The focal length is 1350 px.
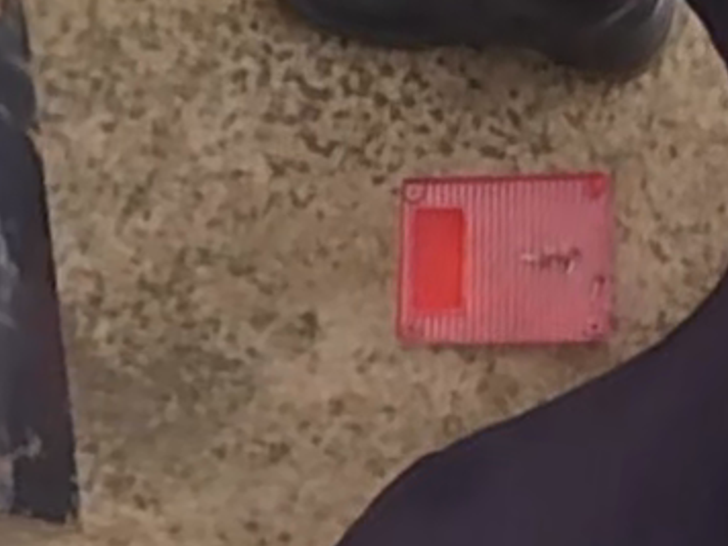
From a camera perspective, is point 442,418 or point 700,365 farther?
point 442,418

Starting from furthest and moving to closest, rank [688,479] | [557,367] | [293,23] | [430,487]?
[293,23] → [557,367] → [430,487] → [688,479]

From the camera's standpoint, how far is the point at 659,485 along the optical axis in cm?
56.4

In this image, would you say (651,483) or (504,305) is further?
(504,305)

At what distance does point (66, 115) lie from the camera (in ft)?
3.349

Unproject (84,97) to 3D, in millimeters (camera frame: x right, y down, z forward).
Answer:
(-205, -130, 1021)

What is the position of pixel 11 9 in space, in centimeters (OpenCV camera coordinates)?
(-14.3, -10.8, 56.8)

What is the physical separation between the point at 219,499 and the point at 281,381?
0.294 feet

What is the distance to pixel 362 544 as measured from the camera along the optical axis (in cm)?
67.5

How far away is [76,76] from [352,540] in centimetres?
48.9

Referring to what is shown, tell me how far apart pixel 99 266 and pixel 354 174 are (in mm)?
194

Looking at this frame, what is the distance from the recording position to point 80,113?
3.340ft

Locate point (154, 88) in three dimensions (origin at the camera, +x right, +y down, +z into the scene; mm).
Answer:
(-154, -136, 1014)

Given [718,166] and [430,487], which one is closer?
[430,487]

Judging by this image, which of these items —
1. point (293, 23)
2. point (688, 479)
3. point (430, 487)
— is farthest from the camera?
point (293, 23)

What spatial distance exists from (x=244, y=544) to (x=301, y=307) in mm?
165

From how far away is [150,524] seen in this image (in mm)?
933

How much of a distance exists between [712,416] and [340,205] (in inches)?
17.77

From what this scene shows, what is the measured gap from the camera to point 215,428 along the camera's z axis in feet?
3.087

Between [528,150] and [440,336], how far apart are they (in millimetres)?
146

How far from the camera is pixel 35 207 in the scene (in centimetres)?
55.2

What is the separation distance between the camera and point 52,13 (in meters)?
1.038

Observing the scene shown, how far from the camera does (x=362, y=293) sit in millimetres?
947
